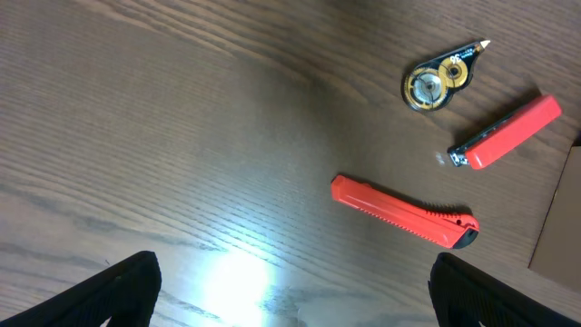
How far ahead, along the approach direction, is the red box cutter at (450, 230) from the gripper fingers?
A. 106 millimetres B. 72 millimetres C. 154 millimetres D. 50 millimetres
C
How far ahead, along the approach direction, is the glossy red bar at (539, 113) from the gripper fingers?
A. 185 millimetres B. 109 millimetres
A
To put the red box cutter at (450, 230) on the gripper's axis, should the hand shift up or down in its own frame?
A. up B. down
B
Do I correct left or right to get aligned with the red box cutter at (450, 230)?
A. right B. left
A
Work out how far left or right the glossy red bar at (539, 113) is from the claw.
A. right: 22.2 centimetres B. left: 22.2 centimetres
A
